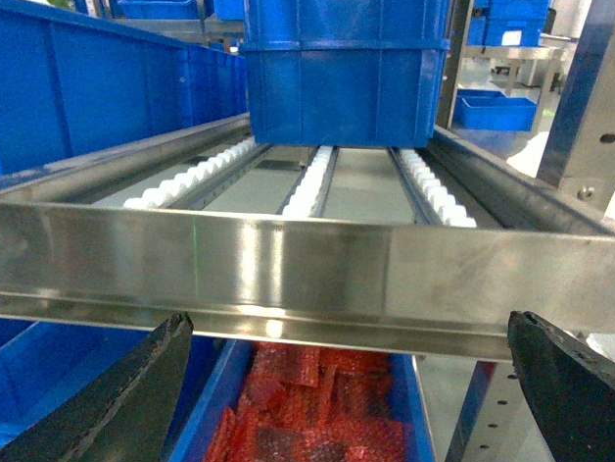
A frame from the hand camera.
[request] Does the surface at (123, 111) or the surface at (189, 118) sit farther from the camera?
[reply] surface at (189, 118)
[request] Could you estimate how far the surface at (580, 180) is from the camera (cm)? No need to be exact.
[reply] 34
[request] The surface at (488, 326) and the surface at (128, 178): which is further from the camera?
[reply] surface at (128, 178)
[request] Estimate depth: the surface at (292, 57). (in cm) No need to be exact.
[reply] 67
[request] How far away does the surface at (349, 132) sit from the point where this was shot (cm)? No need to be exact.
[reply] 70
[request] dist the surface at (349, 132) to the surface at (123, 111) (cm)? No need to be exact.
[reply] 36
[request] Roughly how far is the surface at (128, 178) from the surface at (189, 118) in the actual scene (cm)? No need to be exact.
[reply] 34
